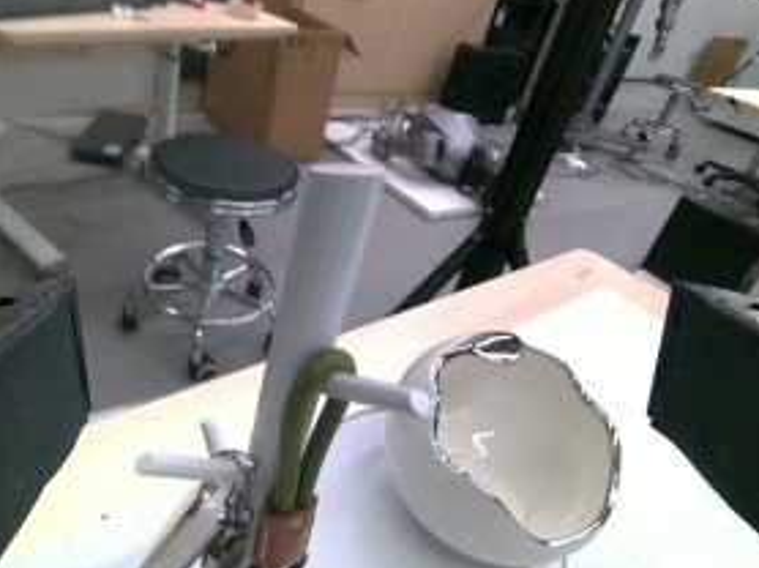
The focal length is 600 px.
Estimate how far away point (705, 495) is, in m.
0.444
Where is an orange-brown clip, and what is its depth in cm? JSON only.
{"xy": [282, 528], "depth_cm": 20.8}
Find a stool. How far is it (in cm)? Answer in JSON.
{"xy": [217, 173], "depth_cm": 118.7}
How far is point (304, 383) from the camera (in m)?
0.178
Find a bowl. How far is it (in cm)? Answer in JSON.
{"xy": [506, 465], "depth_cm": 38.7}
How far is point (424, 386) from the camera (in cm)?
32.8
